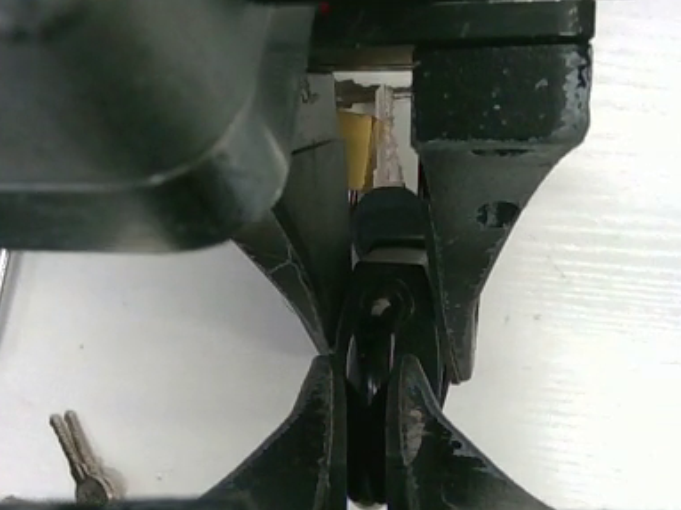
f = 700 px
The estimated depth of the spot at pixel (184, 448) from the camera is 26 cm.
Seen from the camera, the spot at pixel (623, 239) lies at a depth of 23 cm.
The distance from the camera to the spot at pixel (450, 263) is 14 cm.
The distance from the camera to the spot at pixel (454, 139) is 9 cm.
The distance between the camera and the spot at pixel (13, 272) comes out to 27 cm.
